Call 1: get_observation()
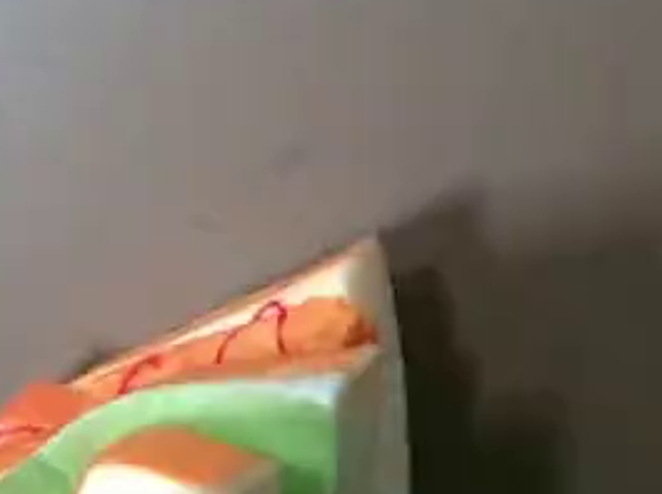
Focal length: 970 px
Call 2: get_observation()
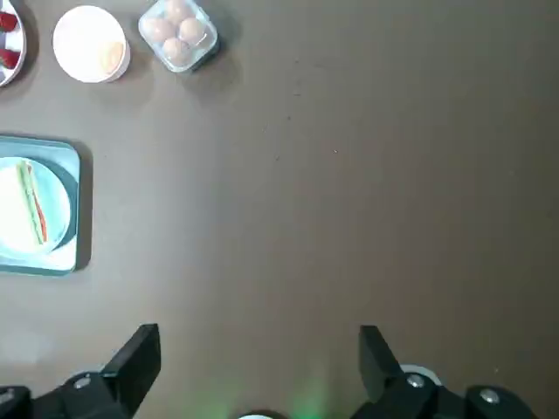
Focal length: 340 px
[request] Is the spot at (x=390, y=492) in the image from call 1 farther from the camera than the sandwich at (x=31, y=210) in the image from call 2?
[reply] No
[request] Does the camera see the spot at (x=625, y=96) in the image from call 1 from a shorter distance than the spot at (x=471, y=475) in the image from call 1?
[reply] Yes
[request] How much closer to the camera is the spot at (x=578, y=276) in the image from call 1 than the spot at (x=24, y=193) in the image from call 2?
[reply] 43.7cm
